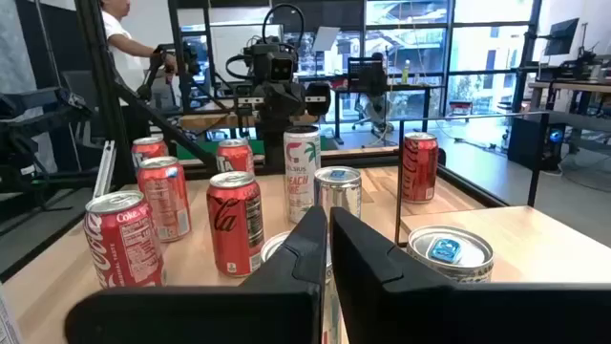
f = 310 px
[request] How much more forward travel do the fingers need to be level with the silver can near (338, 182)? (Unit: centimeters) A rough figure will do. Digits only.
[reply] 20
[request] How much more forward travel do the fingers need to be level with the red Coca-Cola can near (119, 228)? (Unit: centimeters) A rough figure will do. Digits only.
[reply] 17
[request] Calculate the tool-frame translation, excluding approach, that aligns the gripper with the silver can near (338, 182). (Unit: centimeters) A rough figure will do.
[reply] right: 2 / down: 7
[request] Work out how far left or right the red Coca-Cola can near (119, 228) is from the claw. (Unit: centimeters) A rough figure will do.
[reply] left: 19
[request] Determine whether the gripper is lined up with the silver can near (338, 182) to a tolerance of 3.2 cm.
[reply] Nope.
